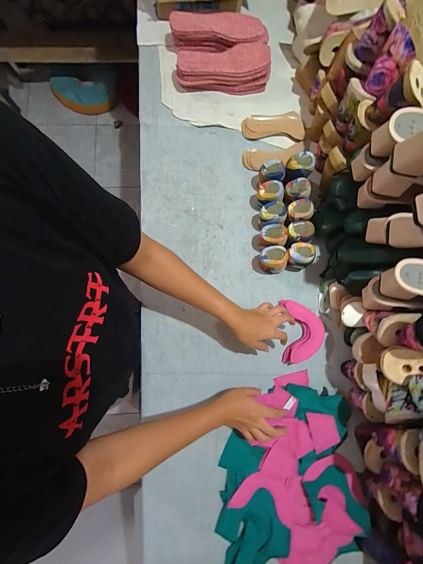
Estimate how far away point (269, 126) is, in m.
0.664
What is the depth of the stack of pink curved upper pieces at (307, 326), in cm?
57.7
